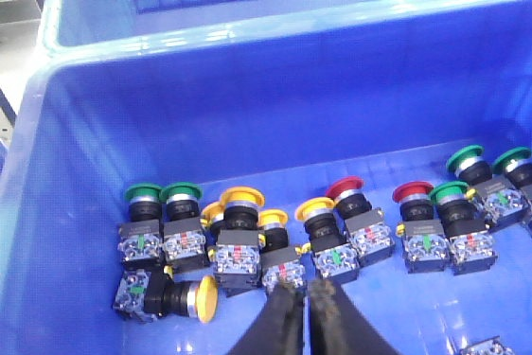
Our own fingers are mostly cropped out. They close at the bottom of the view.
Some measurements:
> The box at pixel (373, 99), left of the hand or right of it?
right
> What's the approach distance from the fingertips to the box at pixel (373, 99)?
12.6 inches
